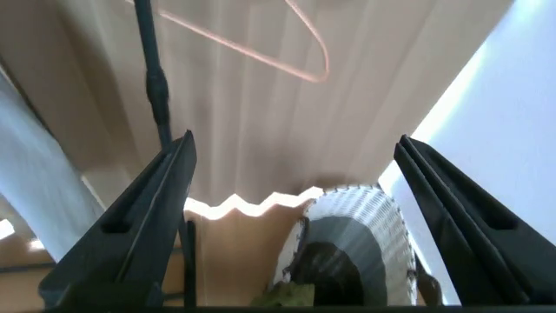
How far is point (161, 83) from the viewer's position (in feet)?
1.363

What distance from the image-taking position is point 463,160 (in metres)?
0.852

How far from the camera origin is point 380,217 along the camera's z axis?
32.21 inches

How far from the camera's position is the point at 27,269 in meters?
0.863

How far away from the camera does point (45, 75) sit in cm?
60.6

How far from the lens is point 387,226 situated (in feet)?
2.605

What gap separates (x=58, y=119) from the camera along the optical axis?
2.278ft

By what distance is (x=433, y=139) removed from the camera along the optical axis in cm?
94.8
